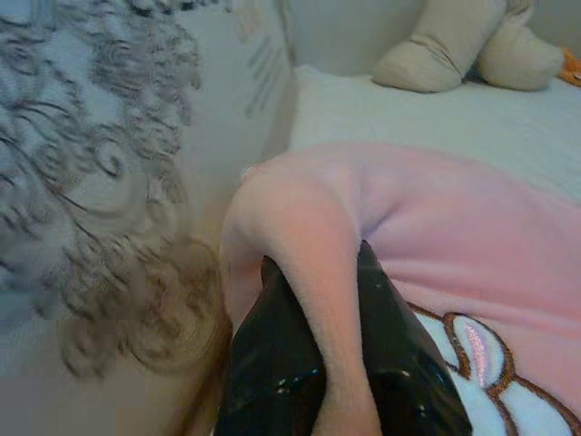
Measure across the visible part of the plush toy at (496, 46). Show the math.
True size ≈ 37.7 cm
Edge pixels: (397, 46), (552, 46)
Size in the image = 552 - 397 = 155 px
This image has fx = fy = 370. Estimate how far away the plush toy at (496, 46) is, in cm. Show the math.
Distance from the camera = focal length · true size / size in the image = 370 · 37.7 / 155 = 90.0 cm
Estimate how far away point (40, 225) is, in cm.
16.7
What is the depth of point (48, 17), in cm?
19.3
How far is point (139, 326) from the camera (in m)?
0.218
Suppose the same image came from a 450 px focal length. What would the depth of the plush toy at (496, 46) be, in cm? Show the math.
Distance from the camera = focal length · true size / size in the image = 450 · 37.7 / 155 = 109.5 cm
